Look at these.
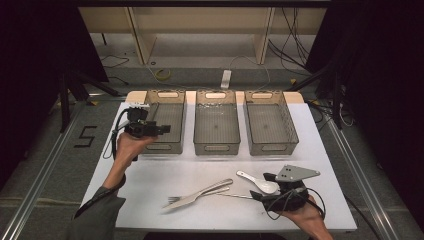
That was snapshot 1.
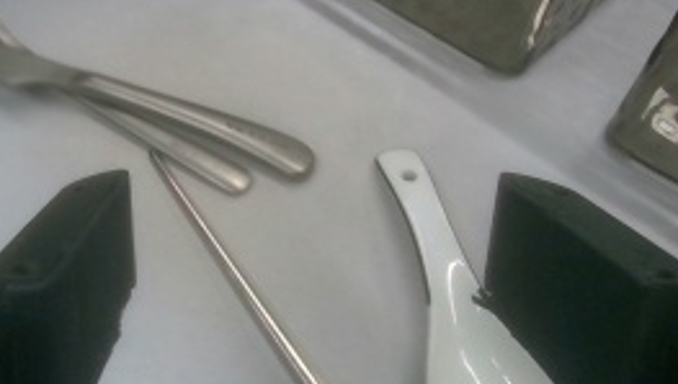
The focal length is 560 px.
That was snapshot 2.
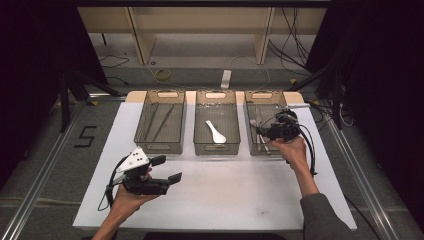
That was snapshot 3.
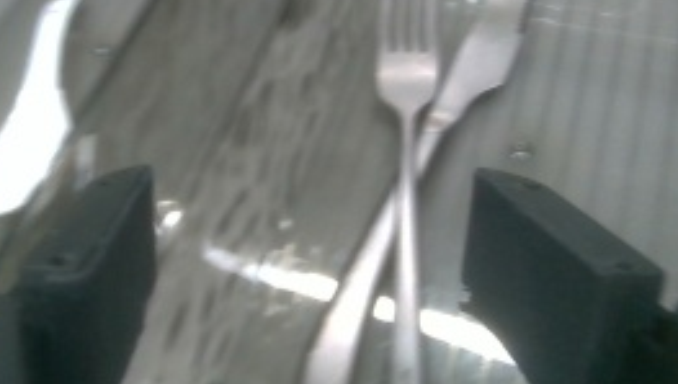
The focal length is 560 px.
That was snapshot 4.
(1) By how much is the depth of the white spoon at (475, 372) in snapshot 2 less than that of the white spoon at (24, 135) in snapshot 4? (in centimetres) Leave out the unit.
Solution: 4.6
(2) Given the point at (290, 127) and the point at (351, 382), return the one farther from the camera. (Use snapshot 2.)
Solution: point at (290, 127)
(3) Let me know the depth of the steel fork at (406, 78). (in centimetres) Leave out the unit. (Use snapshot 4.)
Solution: 23.8
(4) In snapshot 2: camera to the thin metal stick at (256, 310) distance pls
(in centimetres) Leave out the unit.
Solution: 19.4
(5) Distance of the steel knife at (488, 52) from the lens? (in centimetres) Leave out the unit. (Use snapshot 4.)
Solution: 24.0
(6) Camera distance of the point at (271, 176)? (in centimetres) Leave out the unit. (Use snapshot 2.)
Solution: 22.6
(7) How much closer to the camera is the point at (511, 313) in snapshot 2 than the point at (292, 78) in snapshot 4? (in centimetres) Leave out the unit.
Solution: 8.6
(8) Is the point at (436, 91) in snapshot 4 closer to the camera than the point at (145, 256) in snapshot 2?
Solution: No.
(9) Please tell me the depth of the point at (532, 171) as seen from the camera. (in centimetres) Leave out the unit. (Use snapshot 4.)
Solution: 21.6
